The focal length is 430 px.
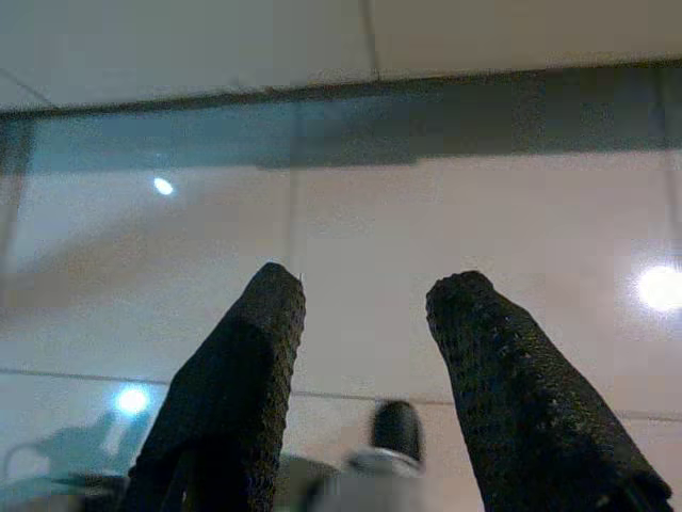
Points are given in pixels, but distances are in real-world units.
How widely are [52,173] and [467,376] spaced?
1.02 metres

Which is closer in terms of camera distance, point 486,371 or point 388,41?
point 486,371

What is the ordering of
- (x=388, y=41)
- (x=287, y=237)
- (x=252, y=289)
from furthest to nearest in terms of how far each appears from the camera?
(x=287, y=237)
(x=388, y=41)
(x=252, y=289)

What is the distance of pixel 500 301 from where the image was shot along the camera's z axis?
0.268 feet

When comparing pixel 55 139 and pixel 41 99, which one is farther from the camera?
pixel 55 139

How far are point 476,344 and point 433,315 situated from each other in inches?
0.98

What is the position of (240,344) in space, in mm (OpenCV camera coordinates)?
(-16, 15, 69)

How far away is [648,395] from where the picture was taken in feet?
1.82

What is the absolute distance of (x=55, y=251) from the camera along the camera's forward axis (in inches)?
33.00

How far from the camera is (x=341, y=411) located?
61.9cm

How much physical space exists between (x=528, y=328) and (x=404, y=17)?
525 millimetres

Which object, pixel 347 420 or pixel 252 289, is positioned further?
pixel 347 420

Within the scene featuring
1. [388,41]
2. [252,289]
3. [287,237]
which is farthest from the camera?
[287,237]

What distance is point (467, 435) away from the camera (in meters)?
0.08

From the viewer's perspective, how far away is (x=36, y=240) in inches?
33.58

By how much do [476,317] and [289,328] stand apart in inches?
1.45

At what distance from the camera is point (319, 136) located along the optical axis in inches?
29.93

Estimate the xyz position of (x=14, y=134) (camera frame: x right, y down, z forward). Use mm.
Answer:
(-705, -249, 921)

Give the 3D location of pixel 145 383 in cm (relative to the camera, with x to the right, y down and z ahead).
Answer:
(-32.6, 22.2, 71.1)

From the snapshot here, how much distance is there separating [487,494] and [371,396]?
0.57 meters

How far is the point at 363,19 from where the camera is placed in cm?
51.4

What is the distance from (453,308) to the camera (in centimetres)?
8.9

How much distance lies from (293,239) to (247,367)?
0.65m
